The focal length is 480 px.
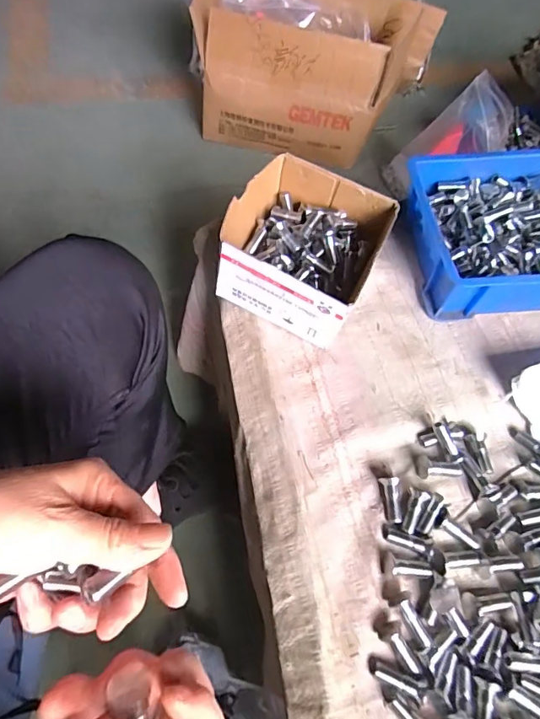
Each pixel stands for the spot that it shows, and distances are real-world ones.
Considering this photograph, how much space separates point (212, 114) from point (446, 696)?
1.01 meters

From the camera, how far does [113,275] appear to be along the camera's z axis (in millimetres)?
368

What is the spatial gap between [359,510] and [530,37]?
1676mm

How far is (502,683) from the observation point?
0.37m

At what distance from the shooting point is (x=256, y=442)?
0.44 metres

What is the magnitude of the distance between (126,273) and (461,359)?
33.8 cm

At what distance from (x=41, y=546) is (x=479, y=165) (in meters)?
0.54

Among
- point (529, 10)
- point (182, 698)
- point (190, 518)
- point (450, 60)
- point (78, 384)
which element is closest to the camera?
point (182, 698)

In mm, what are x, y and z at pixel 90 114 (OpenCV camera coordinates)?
(-403, -552, 1030)

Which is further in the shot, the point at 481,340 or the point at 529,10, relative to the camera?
the point at 529,10

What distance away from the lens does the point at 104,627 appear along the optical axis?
0.23m

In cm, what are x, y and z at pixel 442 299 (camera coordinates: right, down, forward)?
(17.5, -6.2, 49.3)

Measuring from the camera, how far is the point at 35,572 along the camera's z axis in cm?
23.2

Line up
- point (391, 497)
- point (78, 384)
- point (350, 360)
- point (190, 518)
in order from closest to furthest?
1. point (78, 384)
2. point (391, 497)
3. point (350, 360)
4. point (190, 518)

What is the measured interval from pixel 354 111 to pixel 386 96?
0.07m

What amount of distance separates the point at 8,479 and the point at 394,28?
3.937ft

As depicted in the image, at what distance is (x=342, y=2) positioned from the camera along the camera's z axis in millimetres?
939

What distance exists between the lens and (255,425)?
447 mm

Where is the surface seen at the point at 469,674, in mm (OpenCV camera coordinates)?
(142, 224, 373)

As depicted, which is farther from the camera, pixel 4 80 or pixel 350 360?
pixel 4 80

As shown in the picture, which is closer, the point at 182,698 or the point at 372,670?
the point at 182,698

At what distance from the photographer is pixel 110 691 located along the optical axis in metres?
0.23

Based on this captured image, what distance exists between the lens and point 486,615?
15.43 inches
